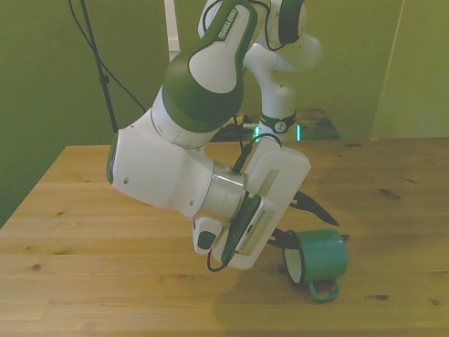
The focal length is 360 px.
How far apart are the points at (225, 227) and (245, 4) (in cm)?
38.9
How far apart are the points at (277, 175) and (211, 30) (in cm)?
21.1
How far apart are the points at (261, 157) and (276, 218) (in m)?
0.100
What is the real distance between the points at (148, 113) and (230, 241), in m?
0.217
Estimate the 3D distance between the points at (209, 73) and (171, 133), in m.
0.100
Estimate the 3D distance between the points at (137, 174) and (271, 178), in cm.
17.8
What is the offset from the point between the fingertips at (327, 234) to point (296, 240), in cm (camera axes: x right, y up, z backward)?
-5.1, -0.8, 1.0
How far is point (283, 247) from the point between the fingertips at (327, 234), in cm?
7.5
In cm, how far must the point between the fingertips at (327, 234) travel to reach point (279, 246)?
8.0
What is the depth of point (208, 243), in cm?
49.7
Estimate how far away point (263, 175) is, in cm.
47.9
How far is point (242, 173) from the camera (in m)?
0.492
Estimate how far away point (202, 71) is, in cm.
40.8
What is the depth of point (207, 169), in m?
0.462
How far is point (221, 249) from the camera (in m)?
0.520
